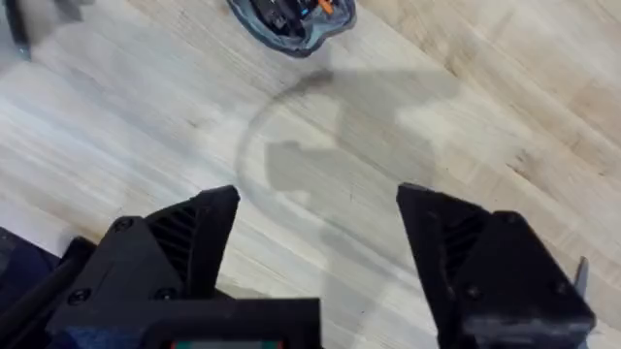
From the lens, the surface at (460, 174) is about 0.425 m away.
The surface at (433, 155) lies at roughly 0.419 m from the camera.
The vector from the surface at (594, 225) to the surface at (535, 35) has a length of 0.251 m.
The surface at (233, 239) sits 0.441 m from the camera.
Judging by eye, the surface at (183, 68) is 0.389 m from the camera.
Measured in 3D, the distance from the surface at (237, 80) to the surface at (433, 155) is 0.242 m.
Seen from the camera, the surface at (535, 35) lies at a depth of 0.387 m.
